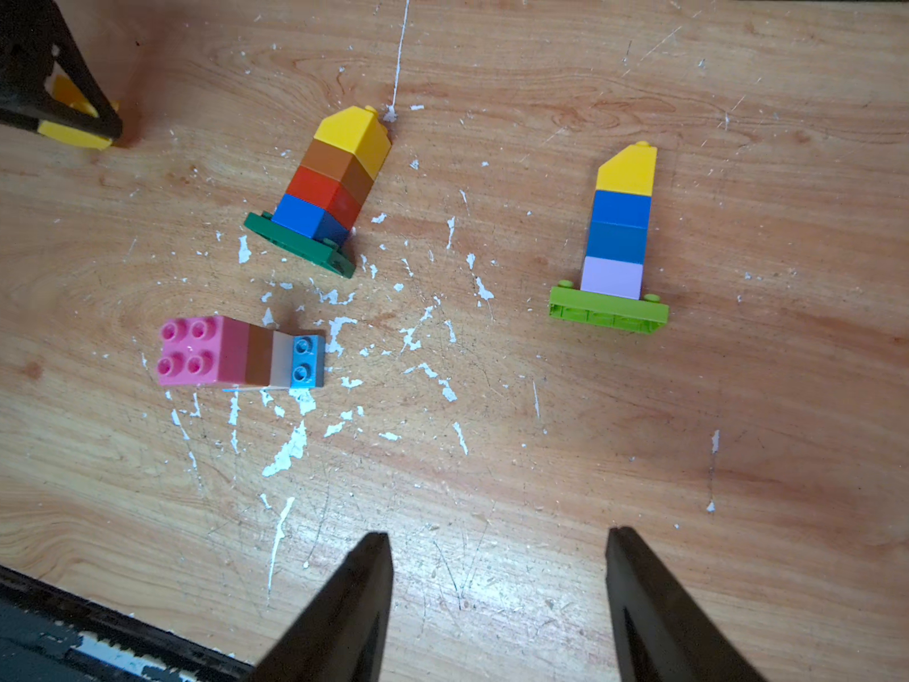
Relative to the gripper's current aim, how far over and up or down is the yellow brick at (625,174)?
(a) 7.2 centimetres left, 6.5 centimetres up
(b) 7.2 centimetres right, 6.5 centimetres up
(c) 7.2 centimetres right, 6.5 centimetres down
(d) 7.2 centimetres left, 6.5 centimetres down
-> (b) 7.2 centimetres right, 6.5 centimetres up
sideways offset the top pink brick at (205,344) vs gripper
(a) 14.8 centimetres left
(b) 14.8 centimetres right
-> (a) 14.8 centimetres left
how far do I still have to push forward to be even with the top pink brick at (205,344)
(a) 10.4 centimetres
(b) 1.5 centimetres
(c) 5.5 centimetres
(d) 2.9 centimetres
-> (a) 10.4 centimetres
Tell me whether the jaws would still fall short of the yellow brick at (625,174) once pushed 40 centimetres along their axis.
(a) Yes
(b) No
-> (b) No
